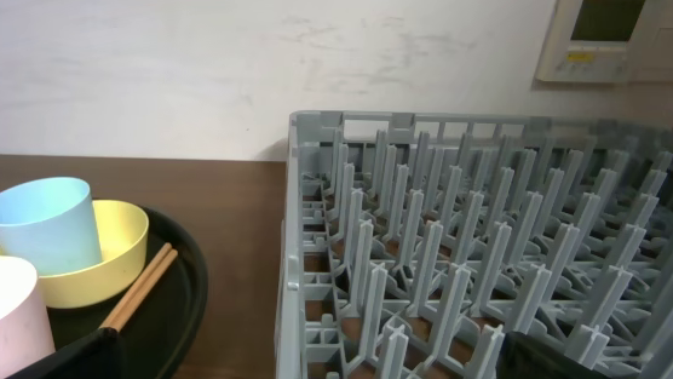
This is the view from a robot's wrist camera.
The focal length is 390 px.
Depth-wise, along the approach, the black tray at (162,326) lies in front of the fingers by 7 inches.
With the gripper as reference, the black tray sits to the left.
